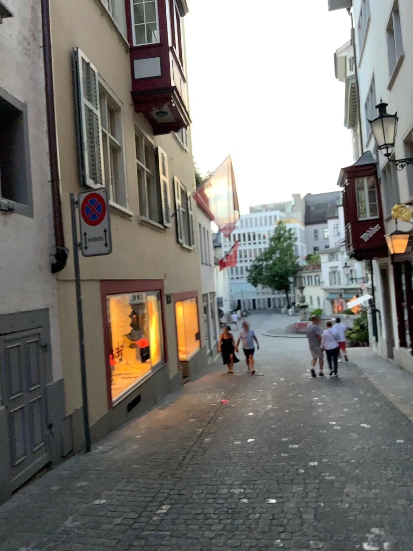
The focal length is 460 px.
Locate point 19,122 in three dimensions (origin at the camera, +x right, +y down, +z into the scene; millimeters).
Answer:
(-1771, -1396, 4395)

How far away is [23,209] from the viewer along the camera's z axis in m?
4.46

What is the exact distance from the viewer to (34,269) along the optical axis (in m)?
4.66

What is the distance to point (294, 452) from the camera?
492 cm

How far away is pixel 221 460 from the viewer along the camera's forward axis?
4812 millimetres

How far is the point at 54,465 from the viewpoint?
4984 mm

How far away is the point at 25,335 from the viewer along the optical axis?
4.53 meters

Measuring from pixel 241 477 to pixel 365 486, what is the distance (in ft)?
3.58

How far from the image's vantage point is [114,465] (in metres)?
4.91

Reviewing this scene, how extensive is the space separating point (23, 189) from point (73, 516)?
2918 millimetres

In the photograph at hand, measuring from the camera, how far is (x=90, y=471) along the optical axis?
4.73 m

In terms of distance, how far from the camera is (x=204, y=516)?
11.4 ft

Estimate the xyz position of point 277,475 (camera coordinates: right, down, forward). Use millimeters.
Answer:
(662, 1897, 4254)

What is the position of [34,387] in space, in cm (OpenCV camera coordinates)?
(-173, 119, 468)
